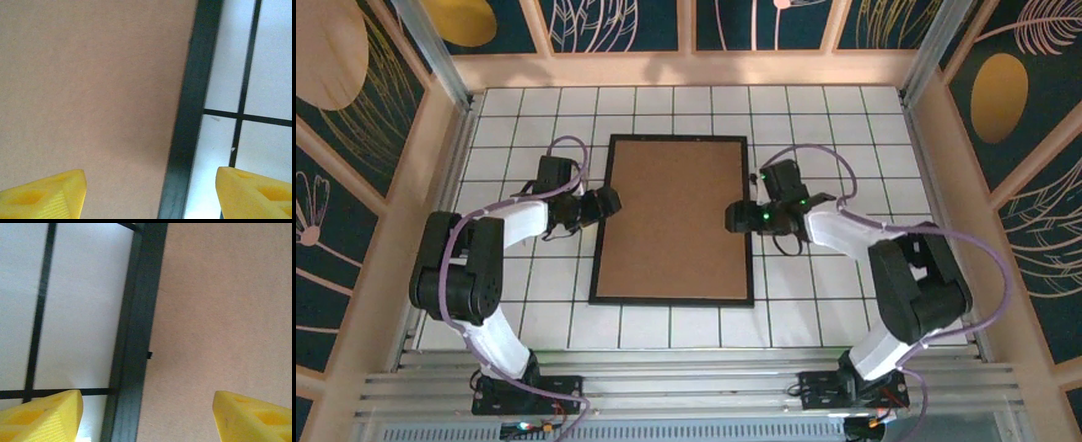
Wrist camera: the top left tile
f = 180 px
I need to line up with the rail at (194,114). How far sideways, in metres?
right 0.029 m
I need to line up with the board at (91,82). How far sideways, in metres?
left 0.049 m
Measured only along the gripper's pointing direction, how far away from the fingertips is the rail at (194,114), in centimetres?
approximately 3.5 cm
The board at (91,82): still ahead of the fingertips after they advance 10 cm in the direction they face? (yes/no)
no
